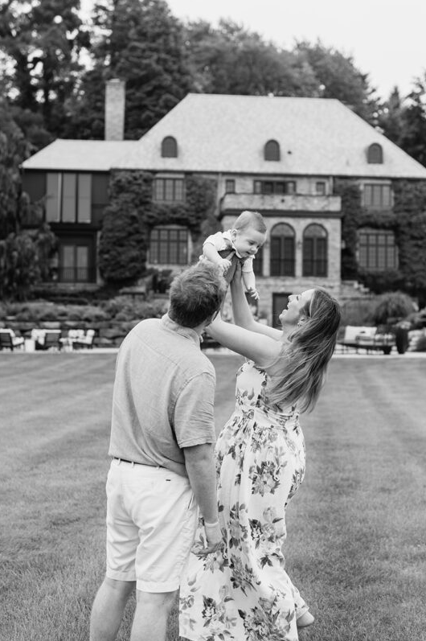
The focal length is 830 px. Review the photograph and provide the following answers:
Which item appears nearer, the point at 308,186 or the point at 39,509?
the point at 39,509

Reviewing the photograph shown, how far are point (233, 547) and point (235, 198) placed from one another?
117ft

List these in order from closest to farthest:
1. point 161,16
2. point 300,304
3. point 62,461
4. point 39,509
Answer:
1. point 300,304
2. point 39,509
3. point 62,461
4. point 161,16

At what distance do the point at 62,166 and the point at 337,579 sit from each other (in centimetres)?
3848

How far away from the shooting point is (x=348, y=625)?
4081 mm

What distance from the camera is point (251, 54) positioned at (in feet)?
182

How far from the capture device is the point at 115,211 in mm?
40065

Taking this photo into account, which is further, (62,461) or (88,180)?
(88,180)

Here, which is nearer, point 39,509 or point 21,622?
point 21,622

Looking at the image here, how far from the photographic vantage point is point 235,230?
147 inches

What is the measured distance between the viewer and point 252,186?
132 feet

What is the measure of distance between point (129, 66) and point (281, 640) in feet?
163

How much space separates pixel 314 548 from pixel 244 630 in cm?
175

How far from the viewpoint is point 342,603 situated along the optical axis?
14.4ft

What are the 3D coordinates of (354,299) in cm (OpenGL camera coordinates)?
(632, 93, -3733)

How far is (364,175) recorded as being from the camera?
132ft

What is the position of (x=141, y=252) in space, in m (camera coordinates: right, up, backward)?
(-3.42, 3.27, -40.08)

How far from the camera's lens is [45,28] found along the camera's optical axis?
178 feet

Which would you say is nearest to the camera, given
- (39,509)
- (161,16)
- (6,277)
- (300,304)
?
(300,304)

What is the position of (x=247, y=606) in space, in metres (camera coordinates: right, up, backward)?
(0.16, -1.29, -3.70)

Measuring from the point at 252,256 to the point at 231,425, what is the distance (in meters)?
0.77

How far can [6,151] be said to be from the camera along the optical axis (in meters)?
35.7

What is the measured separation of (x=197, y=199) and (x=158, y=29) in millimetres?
15660
